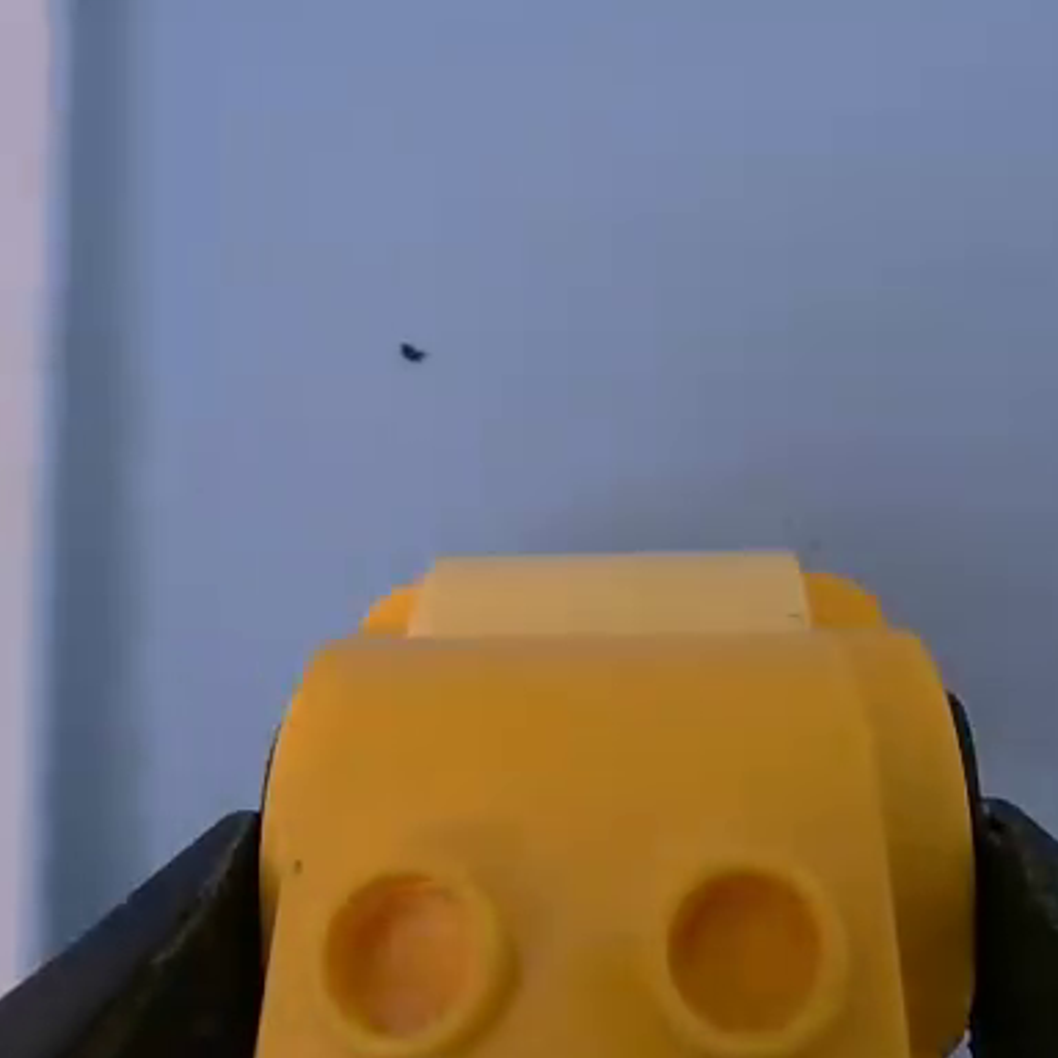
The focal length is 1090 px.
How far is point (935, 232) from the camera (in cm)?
15.1
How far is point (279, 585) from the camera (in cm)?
14.1
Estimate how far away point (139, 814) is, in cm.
13.5
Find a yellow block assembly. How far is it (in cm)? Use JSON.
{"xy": [621, 833], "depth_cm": 6.8}
